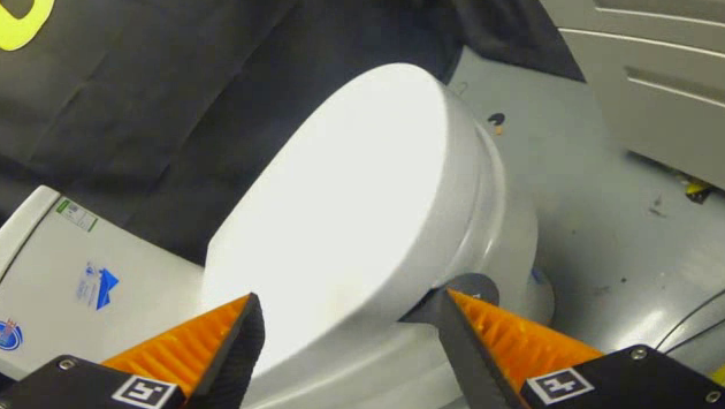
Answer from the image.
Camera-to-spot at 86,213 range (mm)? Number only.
410
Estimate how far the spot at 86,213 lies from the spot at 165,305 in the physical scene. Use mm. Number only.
178
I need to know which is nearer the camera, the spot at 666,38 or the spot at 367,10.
spot at 666,38
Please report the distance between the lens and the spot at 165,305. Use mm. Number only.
400
